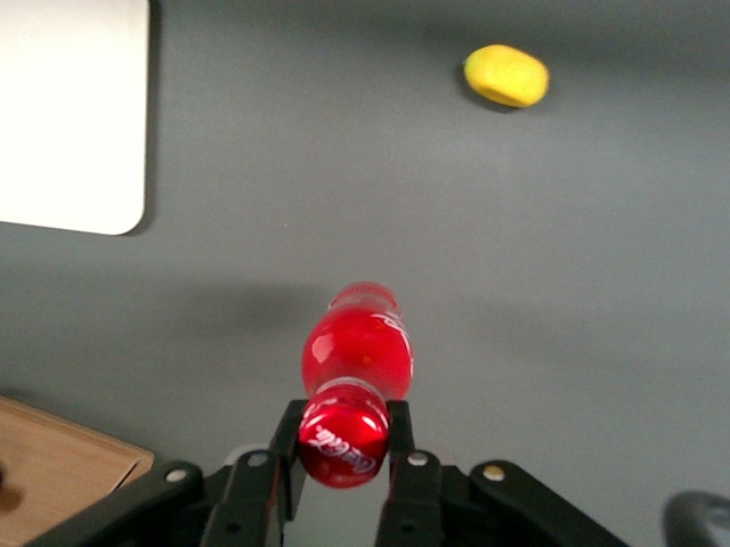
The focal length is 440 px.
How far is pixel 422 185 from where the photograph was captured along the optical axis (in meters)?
0.499

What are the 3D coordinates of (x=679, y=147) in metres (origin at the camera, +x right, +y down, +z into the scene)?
(0.357, -0.147, 0.502)

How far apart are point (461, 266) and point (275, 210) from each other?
0.739ft

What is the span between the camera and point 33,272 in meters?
0.497

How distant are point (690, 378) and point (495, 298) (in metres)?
0.291

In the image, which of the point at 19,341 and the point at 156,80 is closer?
the point at 156,80

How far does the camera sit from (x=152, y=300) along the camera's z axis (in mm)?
511

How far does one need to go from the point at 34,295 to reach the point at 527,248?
57.8 cm

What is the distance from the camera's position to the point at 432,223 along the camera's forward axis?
509 millimetres

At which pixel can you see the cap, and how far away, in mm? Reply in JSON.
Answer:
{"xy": [343, 449], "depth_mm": 128}

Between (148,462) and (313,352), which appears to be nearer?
(313,352)

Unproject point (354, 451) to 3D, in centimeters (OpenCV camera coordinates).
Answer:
(-0.5, 5.2, 12.8)

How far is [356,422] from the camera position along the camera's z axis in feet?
0.415

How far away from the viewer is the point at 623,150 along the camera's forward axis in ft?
1.642

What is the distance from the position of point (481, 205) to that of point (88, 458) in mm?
530

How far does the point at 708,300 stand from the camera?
54.6 centimetres

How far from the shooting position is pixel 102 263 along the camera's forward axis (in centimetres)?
49.9

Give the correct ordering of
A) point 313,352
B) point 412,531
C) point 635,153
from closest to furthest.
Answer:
point 412,531
point 313,352
point 635,153
